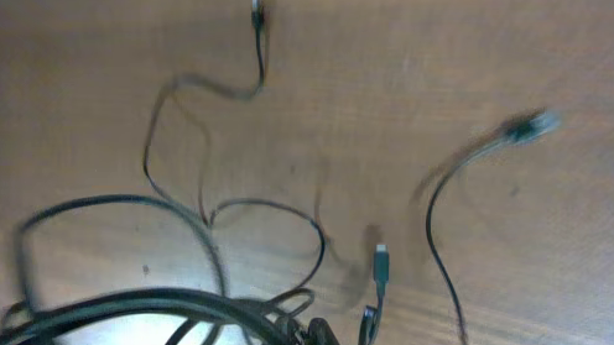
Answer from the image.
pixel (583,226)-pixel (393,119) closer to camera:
Pixel (583,226)
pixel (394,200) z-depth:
33.2 cm
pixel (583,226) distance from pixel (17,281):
66.7 cm
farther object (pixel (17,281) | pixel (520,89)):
Pixel (17,281)
